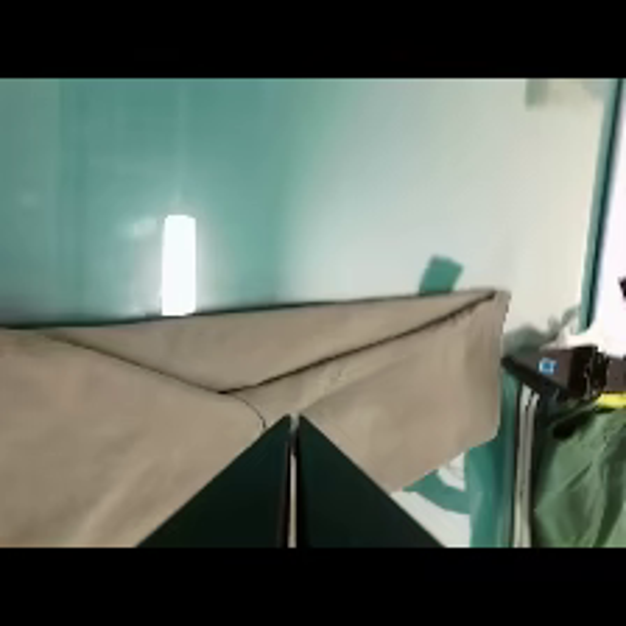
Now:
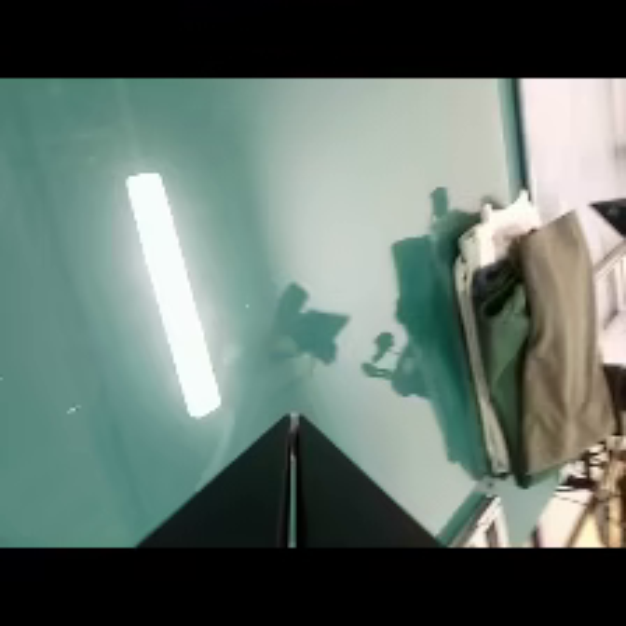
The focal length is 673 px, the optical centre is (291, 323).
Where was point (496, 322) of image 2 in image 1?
[560, 446]
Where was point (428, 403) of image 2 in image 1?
[477, 513]
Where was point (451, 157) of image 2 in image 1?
[548, 272]
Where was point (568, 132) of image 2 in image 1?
out of view
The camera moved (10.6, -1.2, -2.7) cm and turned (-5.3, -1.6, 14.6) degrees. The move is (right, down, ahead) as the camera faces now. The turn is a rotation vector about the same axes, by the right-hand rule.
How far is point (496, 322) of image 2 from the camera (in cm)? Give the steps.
In image 1: (560, 446)
Lens distortion: small
Without the rotation = (560, 446) rotated by (5.3, 1.6, -14.6) degrees = (594, 310)
Parallax in x = 594 - 496 = 98 px
Pixels from centre = 594 - 291 = 303 px
Depth = (focal length × move right - pixels from centre × move ahead) / parallax = (673 × 10.6 - 303 × (-2.7)) / 98 = (7133.8 - (-818.1)) / 98 = 7951.9 / 98 = 81.1 cm
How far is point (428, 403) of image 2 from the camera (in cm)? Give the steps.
In image 1: (477, 513)
Lens distortion: small
Without the rotation = (477, 513) rotated by (5.3, 1.6, -14.6) degrees = (527, 395)
Parallax in x = 527 - 428 = 99 px
Pixels from centre = 527 - 291 = 236 px
Depth = (focal length × move right - pixels from centre × move ahead) / parallax = (673 × 10.6 - 236 × (-2.7)) / 99 = (7133.8 - (-637.2)) / 99 = 7771 / 99 = 78.5 cm
